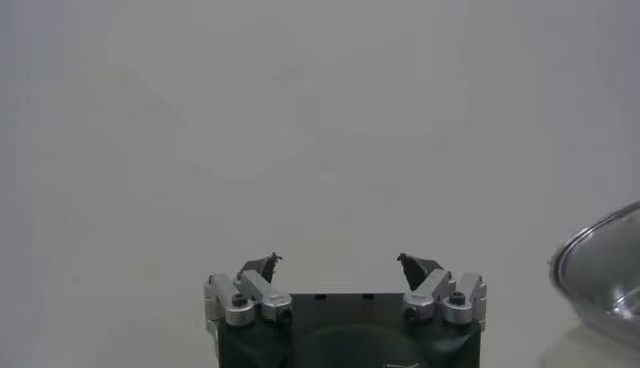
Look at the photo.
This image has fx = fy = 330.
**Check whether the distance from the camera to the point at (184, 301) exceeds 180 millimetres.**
Yes

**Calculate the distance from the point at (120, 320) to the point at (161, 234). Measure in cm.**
approx 11.0 centimetres

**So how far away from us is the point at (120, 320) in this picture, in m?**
Maybe 0.377 metres.

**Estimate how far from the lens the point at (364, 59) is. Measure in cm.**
Looks like 39.6 centimetres.

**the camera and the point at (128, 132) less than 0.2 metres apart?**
No

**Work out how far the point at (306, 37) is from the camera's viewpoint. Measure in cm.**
39.3 centimetres.

